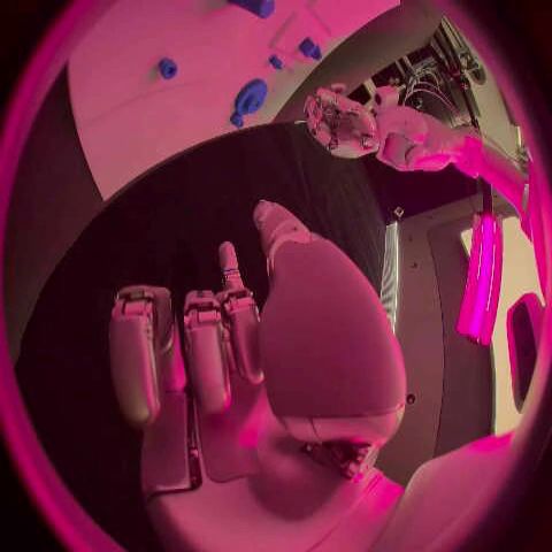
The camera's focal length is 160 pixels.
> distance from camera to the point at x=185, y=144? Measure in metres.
0.183
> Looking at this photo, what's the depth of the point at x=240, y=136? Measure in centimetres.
27.0
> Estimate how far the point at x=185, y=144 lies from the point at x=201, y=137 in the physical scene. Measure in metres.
0.031
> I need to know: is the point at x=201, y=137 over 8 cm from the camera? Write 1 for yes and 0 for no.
1
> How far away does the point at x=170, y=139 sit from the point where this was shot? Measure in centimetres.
15.1
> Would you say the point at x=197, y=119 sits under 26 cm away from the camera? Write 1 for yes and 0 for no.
1
